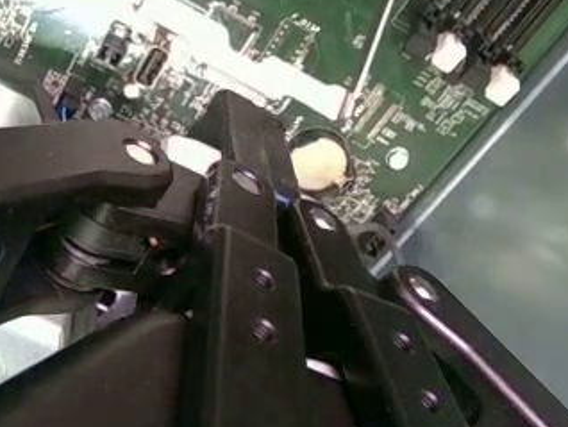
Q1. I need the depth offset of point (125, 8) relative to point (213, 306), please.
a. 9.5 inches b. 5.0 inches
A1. b.

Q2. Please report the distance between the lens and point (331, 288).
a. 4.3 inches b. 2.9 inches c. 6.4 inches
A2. a.

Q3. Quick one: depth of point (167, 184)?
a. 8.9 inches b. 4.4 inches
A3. b.

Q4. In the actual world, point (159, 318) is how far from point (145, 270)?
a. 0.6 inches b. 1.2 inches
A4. b.

